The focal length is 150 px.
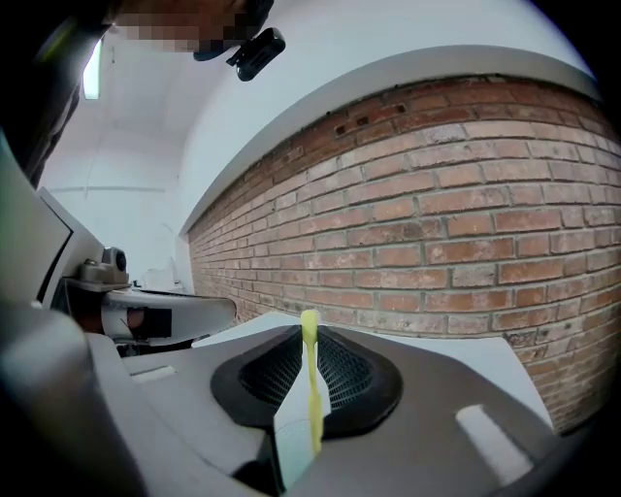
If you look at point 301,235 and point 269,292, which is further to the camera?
point 269,292

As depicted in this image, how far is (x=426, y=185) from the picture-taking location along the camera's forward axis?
27.2 centimetres

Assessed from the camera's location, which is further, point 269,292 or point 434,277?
point 269,292

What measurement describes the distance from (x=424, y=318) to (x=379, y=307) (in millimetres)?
117

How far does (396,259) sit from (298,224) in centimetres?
32.7

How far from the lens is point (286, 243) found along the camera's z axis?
1.784ft

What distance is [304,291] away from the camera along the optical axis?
1.659ft

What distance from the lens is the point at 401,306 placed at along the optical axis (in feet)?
1.052

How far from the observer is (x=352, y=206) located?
38.8 cm

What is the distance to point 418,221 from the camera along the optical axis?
291mm

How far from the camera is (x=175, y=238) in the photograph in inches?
60.59

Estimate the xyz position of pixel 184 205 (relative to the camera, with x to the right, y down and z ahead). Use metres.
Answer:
(-1.157, -0.418, 1.080)

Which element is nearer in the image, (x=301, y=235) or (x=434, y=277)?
(x=434, y=277)

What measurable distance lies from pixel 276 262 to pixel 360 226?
14.19 inches

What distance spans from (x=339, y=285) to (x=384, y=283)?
13.1 cm

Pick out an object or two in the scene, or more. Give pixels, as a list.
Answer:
- yellow-green toothbrush [314, 395]

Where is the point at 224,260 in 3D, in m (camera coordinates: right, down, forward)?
(-0.580, 0.068, 0.912)

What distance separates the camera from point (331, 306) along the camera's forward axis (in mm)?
443
